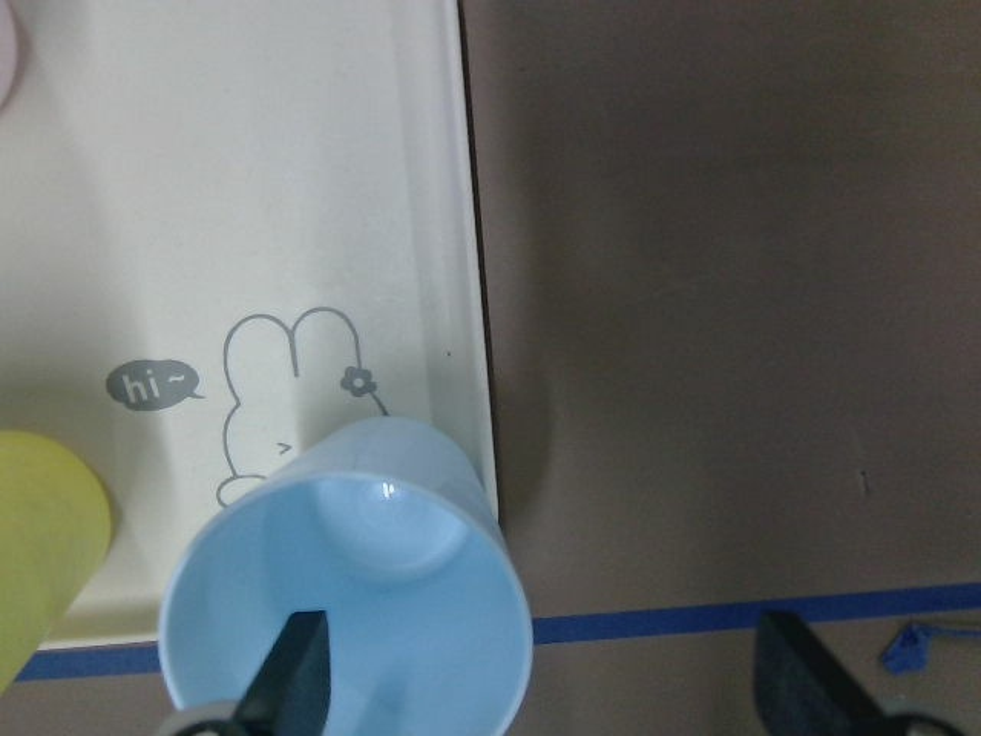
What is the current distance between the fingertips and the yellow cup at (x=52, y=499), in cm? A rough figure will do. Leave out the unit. 14
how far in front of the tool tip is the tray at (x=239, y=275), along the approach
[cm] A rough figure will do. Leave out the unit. 6
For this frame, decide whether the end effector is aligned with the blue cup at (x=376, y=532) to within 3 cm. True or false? false
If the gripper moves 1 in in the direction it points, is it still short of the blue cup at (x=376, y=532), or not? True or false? true
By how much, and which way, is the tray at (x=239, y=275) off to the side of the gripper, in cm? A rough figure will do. left by 9
